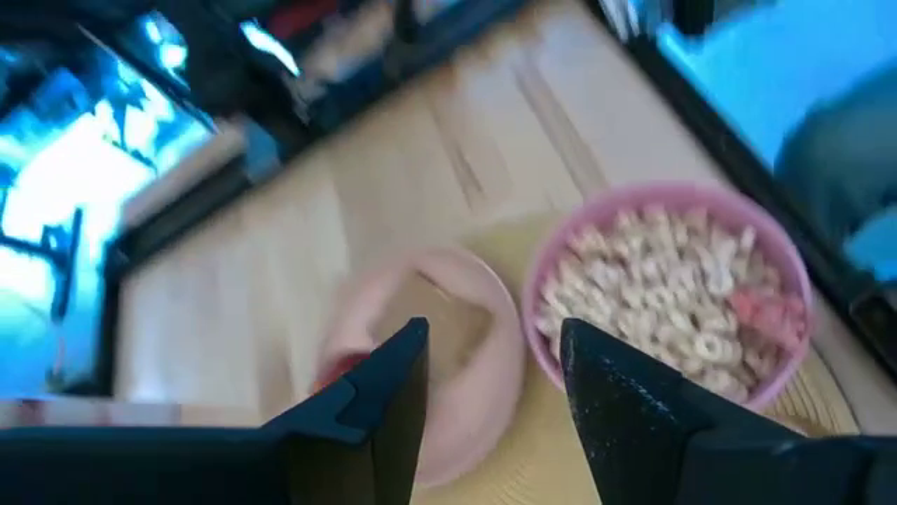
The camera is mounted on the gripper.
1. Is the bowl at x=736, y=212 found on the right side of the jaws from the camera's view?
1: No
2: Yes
2
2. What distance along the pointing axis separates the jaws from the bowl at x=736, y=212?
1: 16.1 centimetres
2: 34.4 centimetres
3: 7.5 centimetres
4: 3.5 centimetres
1
